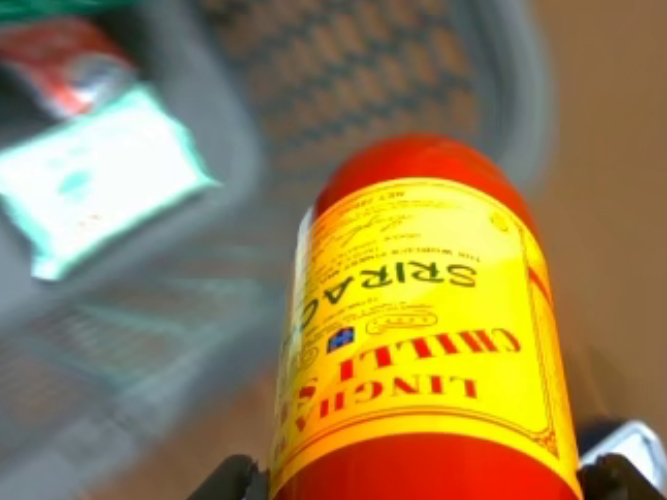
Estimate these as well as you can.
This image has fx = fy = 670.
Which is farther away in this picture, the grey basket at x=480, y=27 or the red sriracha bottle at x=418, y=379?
The grey basket is farther.
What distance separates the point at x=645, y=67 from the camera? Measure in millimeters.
It's roughly 571 mm from the lens.
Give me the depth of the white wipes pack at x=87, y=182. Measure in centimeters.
It's about 43.5 cm away.
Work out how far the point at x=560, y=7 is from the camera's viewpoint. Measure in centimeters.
I'd estimate 61.2 cm.
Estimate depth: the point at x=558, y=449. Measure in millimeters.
It's 87 mm away.
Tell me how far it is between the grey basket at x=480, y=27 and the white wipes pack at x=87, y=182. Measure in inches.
It comes to 10.0 in.
